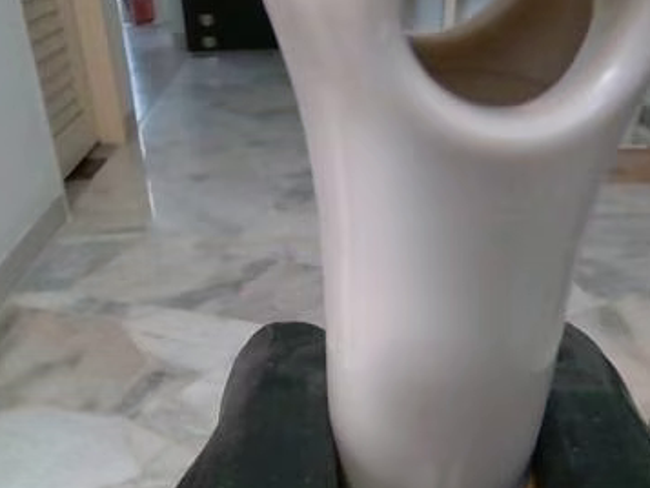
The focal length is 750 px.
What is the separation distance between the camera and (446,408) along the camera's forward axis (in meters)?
0.061

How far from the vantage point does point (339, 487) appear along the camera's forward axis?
66mm

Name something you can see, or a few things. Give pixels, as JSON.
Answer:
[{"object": "broom handle", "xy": [446, 328]}]

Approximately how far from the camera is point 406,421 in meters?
0.063

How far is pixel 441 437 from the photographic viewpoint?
6.2cm

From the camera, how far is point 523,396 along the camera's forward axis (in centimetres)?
6.2

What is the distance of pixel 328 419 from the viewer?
0.231ft

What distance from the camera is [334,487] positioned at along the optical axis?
0.064 m

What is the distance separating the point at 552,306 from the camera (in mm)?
65
